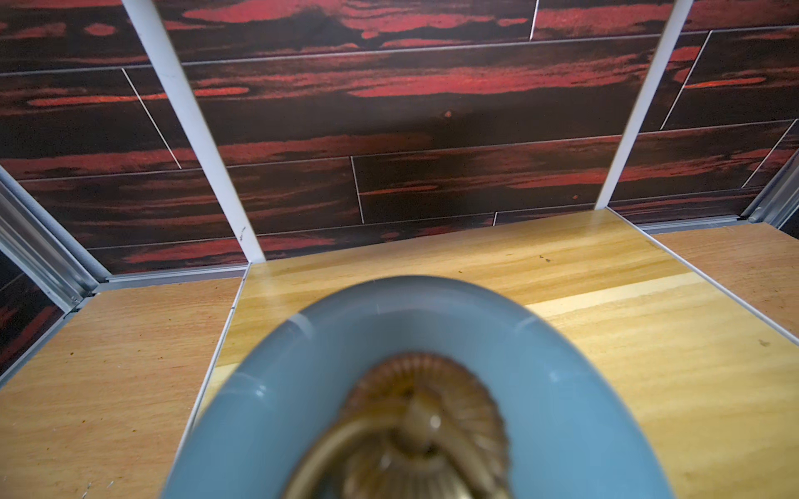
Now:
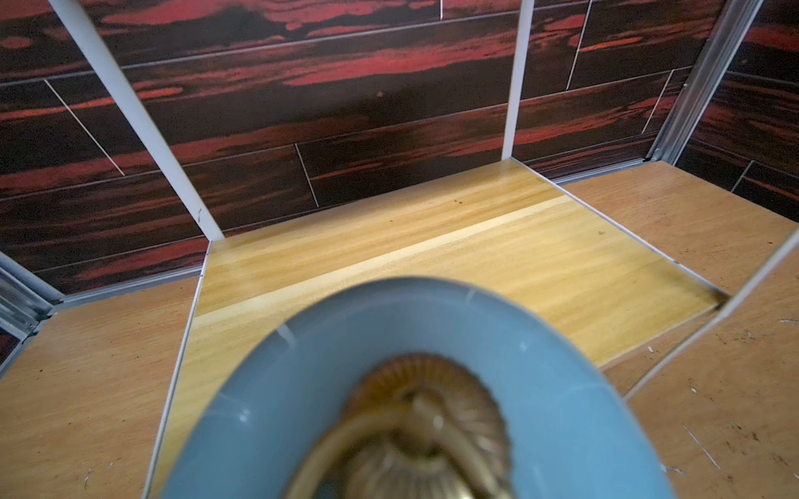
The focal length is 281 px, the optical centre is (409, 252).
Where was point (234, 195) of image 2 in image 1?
[282, 200]
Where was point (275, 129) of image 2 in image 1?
[333, 139]
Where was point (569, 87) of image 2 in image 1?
[665, 127]
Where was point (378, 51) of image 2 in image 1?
[455, 68]
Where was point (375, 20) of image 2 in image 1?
[458, 34]
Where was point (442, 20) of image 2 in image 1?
[531, 41]
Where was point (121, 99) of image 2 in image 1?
[175, 95]
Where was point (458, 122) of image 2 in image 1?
[529, 152]
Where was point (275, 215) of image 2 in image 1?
[318, 227]
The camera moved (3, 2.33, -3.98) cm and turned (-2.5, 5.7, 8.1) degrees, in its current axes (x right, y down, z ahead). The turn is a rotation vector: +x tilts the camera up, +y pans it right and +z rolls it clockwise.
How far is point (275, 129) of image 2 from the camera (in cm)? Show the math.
Same point in image 1: (333, 139)
Lens distortion: small
With the camera's turn undone = (333, 139) rotated by (2.5, -5.7, -8.1) degrees = (283, 135)
Disparity in x = 283 - 275 = 8 px, too small to triangulate
Estimated depth ≈ 37.0 cm
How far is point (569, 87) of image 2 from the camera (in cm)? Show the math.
Same point in image 1: (665, 127)
Lens distortion: small, but non-square pixels can throw off triangulation
Estimated depth ≈ 46.4 cm
